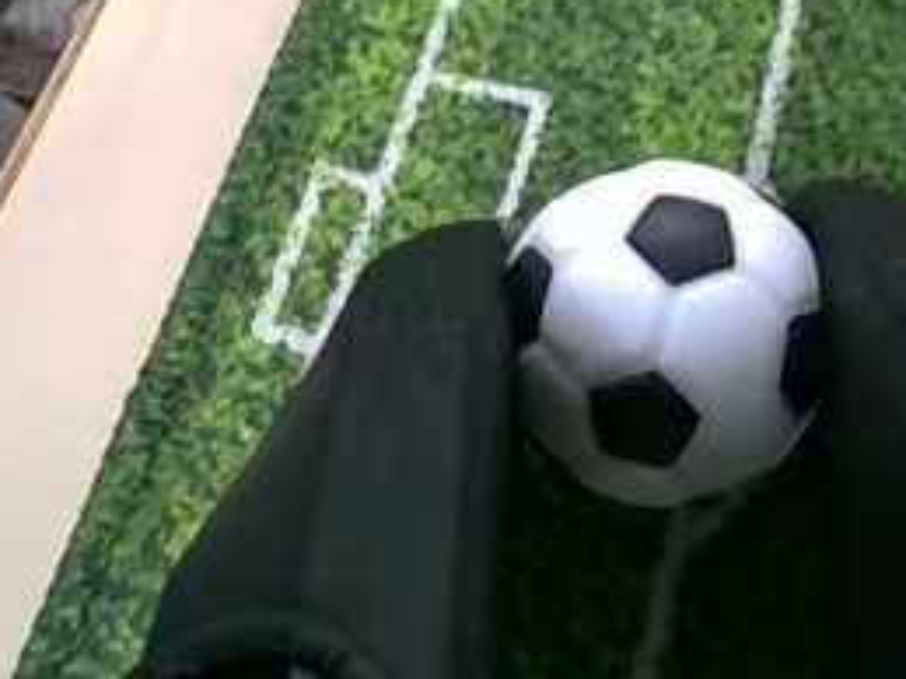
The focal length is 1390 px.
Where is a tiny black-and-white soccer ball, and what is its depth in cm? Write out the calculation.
Position in the image: (666, 330)
Opposite edges: (654, 163), (685, 501)
Apparent span = sqrt((685 - 654)**2 + (501 - 163)**2) = 339 px
Real span ~ 2.2 cm
Distance from the camera = focal length * real span / apparent span = 1390 * 2.2 / 339 = 9.0 cm
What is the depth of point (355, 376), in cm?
7.3
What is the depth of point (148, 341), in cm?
11.1
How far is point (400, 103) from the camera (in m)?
0.12
